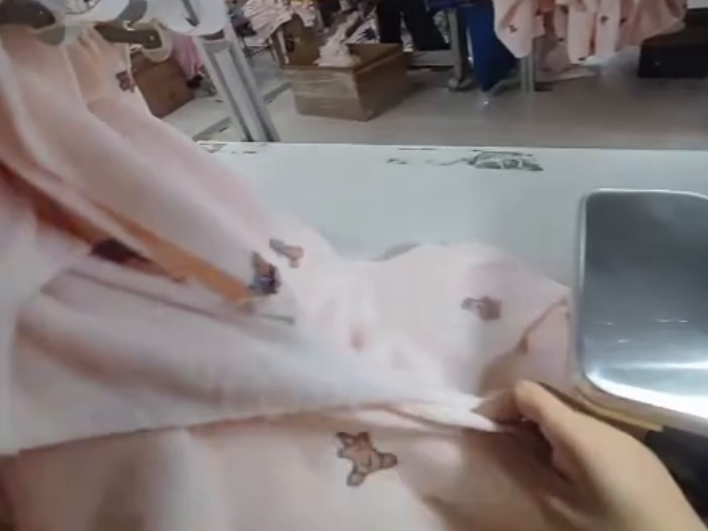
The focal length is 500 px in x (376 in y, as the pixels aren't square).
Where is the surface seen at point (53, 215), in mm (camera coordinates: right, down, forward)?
(-159, -31, 242)

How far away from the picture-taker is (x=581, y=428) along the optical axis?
300 mm

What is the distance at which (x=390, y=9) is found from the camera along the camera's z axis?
2408 millimetres

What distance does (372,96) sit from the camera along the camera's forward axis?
7.387 feet

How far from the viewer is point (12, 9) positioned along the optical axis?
187 mm

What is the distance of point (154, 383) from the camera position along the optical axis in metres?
0.245

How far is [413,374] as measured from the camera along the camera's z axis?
1.330 ft

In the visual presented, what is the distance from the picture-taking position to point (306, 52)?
8.457 ft

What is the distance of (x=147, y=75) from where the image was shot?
217.4 cm

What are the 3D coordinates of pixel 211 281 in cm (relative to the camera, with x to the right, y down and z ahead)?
(-7.8, 1.2, 27.7)

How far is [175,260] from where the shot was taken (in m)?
0.266

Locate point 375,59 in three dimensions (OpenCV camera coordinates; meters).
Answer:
(0.127, -1.287, 2.226)
